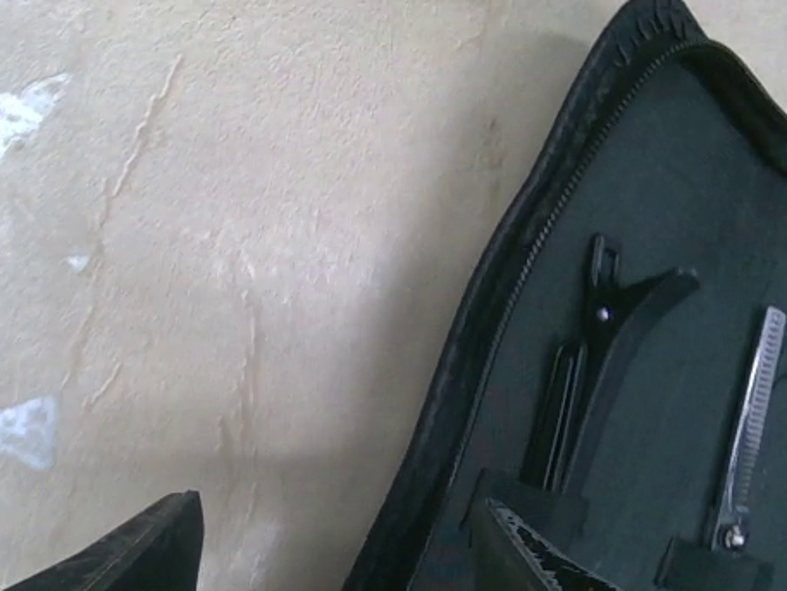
Question: left or right of the gripper, the black zip case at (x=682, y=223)?
Answer: right

Question: How far does the TCP still need to travel forward to reach the level of the black zip case?
Answer: 0.090 m

